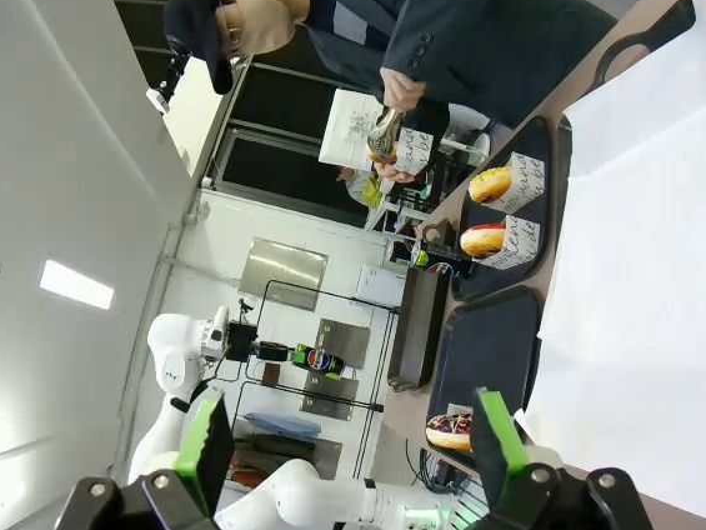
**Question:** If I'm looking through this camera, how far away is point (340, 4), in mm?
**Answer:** 639

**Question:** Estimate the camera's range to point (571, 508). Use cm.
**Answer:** 8.4

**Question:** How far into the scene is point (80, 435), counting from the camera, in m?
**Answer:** 2.461

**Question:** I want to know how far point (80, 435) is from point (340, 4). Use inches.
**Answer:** 117.1

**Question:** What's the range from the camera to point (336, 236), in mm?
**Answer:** 3994

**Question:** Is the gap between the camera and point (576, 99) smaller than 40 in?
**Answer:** Yes

